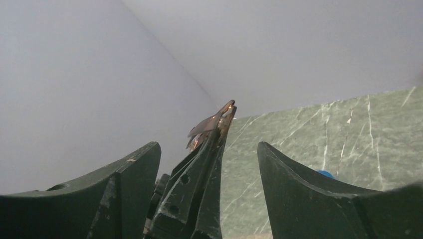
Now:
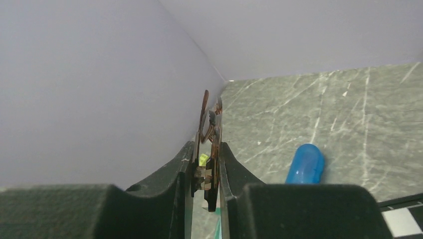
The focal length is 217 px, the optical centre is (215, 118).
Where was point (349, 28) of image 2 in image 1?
[343, 60]
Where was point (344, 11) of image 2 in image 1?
[337, 45]
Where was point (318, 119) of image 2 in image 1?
[326, 146]
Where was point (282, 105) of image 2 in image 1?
[287, 137]
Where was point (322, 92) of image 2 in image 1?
[326, 121]
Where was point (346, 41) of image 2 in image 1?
[342, 72]
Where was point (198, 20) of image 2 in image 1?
[201, 62]
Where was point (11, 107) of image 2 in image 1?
[18, 146]
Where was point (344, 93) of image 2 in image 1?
[348, 120]
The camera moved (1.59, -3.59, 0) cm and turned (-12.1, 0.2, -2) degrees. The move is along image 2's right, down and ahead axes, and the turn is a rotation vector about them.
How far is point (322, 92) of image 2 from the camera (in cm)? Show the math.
Same point in image 1: (326, 121)
Lens distortion: small
Without the rotation = (326, 121) rotated by (12.1, -0.2, 2) degrees = (328, 79)
Disparity in y = 79 - 92 = -13 px
Pixels from centre = 79 - 118 = -39 px
Depth = (focal length * move down - pixels from centre * move ahead) / disparity = (217 * (-3.59) - (-39) * 0) / (-13) = (-779.03 - 0) / (-13) = -779.03 / (-13) = 59.9 cm
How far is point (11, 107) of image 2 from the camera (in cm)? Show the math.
Same point in image 1: (18, 146)
Lens distortion: small
Without the rotation = (18, 146) rotated by (12.1, -0.2, 2) degrees = (17, 93)
Disparity in y = 93 - 107 = -14 px
Pixels from centre = 93 - 118 = -25 px
Depth = (focal length * move down - pixels from centre * move ahead) / disparity = (217 * (-3.59) - (-25) * 0) / (-14) = (-779.03 - 0) / (-14) = -779.03 / (-14) = 55.6 cm
